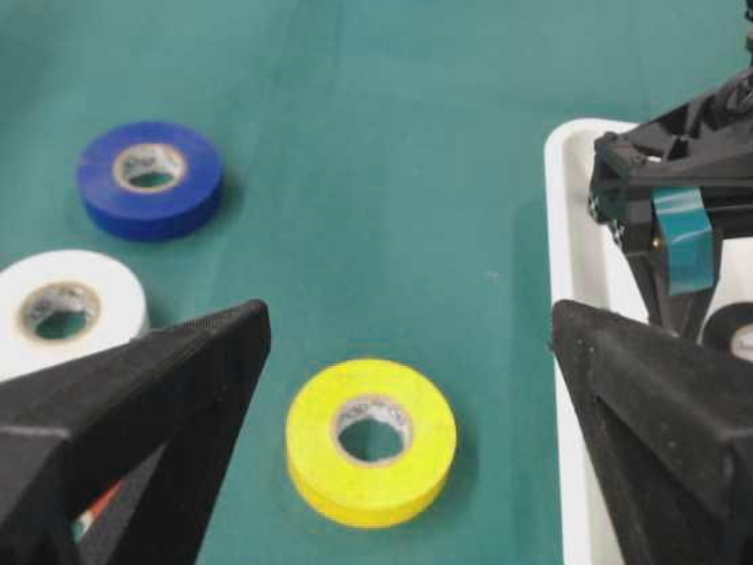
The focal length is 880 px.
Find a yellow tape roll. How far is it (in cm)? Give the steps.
Position in the image: (381, 493)
Edges: (287, 443), (455, 443)
Apparent size = 455 - 287 = 168 px
Real size ~ 7.1 cm
Distance = focal length * real size / apparent size = 880 * 7.1 / 168 = 37.2 cm
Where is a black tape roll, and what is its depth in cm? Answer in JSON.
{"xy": [750, 331], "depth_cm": 43.6}
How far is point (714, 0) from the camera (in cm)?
66.9
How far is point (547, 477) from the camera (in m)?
0.393
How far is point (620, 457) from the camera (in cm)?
12.6
